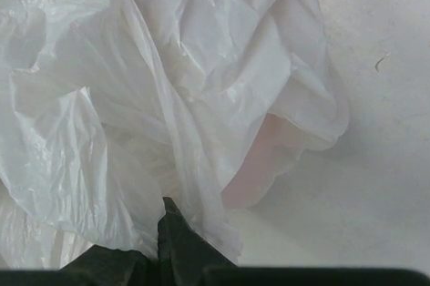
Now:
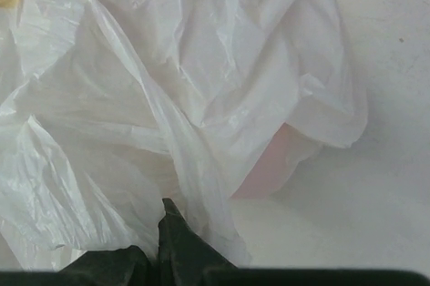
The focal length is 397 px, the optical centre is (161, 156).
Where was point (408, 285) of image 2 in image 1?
on the gripper
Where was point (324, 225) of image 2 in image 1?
out of view
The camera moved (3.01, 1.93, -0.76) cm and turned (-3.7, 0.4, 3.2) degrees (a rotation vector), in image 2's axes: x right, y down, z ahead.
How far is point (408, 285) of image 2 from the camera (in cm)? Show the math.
Match in image 1: it moves with the camera, so can't triangulate
Depth ≈ 3.2 cm
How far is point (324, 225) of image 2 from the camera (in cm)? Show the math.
Match in image 1: out of view, so can't triangulate
Depth ≈ 26.1 cm
